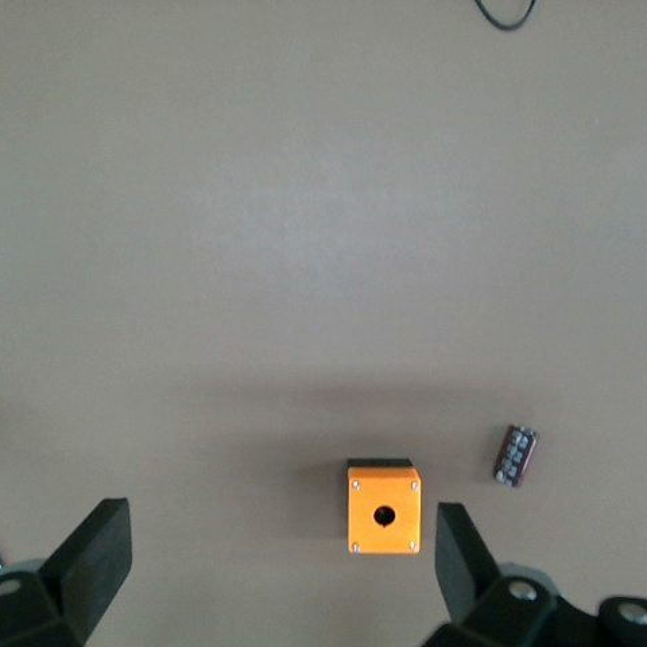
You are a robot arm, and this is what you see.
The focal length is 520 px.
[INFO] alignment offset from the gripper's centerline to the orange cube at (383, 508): right 8 centimetres; down 17 centimetres
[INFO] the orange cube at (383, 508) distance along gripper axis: 36 centimetres
